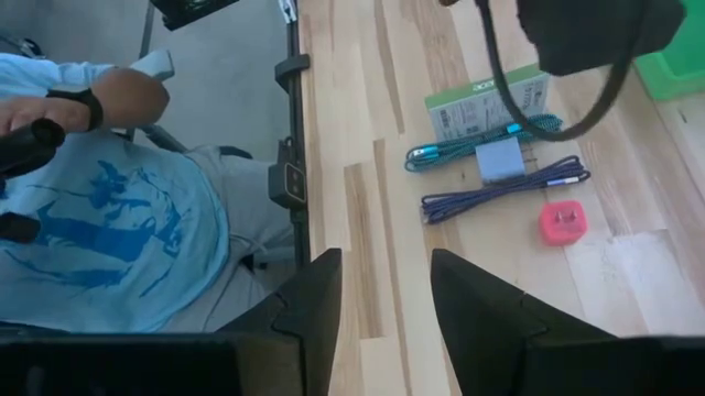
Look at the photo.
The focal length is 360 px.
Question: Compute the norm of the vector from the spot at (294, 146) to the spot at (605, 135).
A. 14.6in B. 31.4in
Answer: A

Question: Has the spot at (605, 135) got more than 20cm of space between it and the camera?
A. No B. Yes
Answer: B

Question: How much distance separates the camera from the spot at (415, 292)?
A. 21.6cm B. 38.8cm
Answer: B

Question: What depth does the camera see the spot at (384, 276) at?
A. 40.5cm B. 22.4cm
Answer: A

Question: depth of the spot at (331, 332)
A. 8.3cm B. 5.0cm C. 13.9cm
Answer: A

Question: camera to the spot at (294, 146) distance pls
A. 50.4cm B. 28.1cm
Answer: A

